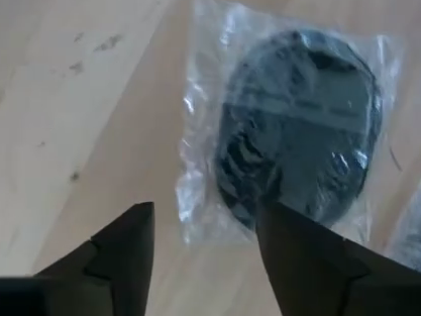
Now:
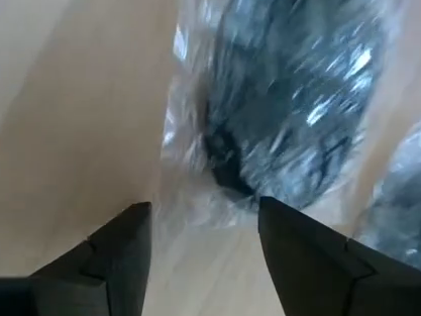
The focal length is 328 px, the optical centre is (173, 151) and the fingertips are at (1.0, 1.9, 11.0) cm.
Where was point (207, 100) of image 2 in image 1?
[217, 146]
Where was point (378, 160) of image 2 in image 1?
[400, 193]
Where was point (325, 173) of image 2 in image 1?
[341, 199]
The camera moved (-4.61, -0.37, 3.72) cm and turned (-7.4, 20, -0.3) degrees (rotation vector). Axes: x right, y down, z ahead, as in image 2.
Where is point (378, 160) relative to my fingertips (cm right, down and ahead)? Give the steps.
Match in image 1: (400, 193)
Lens distortion: small
Without the rotation = (400, 193) rotated by (7.4, -20, 0.3) degrees = (258, 148)
Disparity in x = 258 - 378 = -120 px
Pixels from centre = 258 - 173 = 85 px
Depth = (focal length * move right - pixels from centre * move ahead) / disparity = (328 * (-4.61) - 85 * 3.72) / (-120) = (-1512.08 - 316.2) / (-120) = -1828.28 / (-120) = 15.2 cm
Right of the camera = (x - centre x) * depth / focal length = (378 - 173) * 15.2 / 328 = 9.5 cm
Down from the camera = (y - centre y) * depth / focal length = (160 - 151) * 15.2 / 328 = 0.4 cm
From the fingertips = (right, down, depth) - fingertips = (9.5, 0.4, 15.2) - (1.0, 1.9, 11.0) = (8.5, -1.5, 4.2) cm
Between the fingers? no
